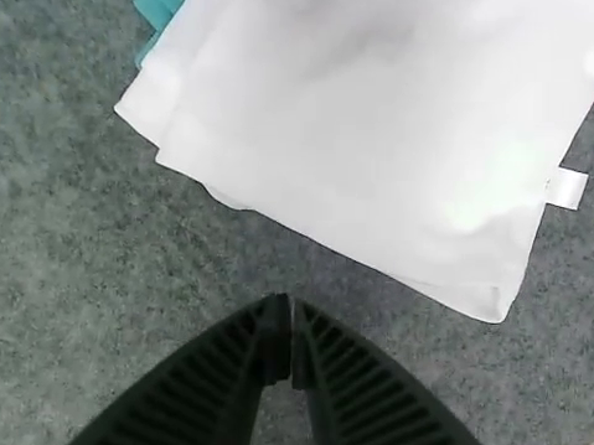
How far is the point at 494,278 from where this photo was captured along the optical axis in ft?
0.61

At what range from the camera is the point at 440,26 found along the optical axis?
18.6cm

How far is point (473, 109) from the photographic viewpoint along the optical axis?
187 mm

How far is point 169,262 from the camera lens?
10.72 inches

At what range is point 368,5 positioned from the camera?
7.46 inches

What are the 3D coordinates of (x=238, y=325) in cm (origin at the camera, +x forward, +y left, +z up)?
(12.1, 1.2, -2.2)

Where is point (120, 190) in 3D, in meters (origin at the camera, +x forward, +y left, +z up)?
(0.270, 0.083, 0.015)

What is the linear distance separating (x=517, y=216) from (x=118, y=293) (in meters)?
0.19

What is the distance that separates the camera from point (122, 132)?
26.8cm

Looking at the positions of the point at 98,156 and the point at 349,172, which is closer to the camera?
the point at 349,172

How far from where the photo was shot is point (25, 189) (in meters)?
0.27

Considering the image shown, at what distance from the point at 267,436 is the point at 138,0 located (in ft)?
0.68

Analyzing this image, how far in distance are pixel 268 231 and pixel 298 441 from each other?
0.346 feet

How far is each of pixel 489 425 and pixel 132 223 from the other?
0.652ft

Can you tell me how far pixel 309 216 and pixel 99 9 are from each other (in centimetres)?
15.0

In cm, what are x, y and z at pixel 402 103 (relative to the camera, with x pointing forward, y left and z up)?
(18.9, -3.6, 4.1)

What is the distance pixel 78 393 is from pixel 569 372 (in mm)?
240

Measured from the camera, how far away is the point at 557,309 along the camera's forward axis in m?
0.26

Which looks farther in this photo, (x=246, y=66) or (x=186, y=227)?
(x=186, y=227)

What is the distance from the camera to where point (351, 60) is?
19.1 centimetres

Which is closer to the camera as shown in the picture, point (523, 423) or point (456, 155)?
point (456, 155)
